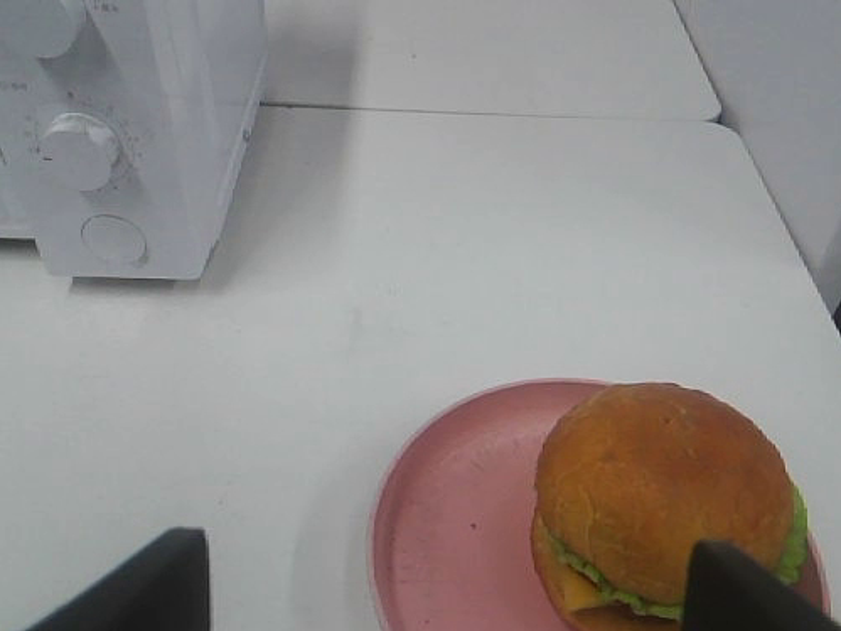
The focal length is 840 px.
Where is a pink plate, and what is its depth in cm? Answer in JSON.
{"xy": [457, 576], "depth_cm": 38.7}
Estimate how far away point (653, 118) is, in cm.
70.1
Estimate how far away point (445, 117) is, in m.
0.69
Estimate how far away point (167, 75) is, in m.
0.43
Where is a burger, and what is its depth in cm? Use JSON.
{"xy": [663, 490], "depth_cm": 30.0}
